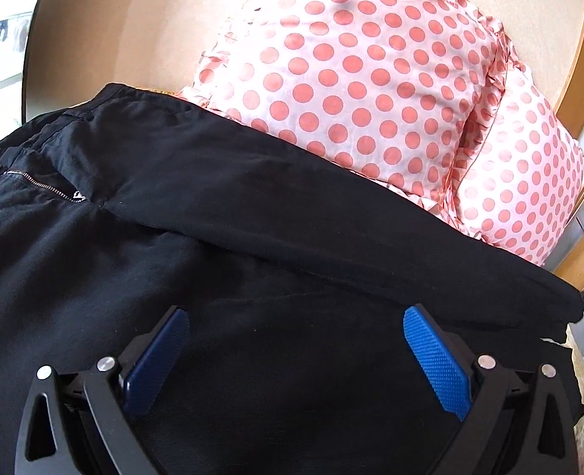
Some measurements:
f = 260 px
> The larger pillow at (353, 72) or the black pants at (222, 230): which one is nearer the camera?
black pants
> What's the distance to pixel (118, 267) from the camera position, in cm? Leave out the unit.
12.3
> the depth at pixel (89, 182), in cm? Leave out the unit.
14.6
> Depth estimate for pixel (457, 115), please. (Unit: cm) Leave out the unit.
33.4
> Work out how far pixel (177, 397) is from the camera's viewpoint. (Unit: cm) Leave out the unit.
8.9
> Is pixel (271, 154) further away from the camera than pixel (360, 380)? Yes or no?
Yes.
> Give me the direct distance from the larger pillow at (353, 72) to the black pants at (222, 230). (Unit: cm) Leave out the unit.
29.8
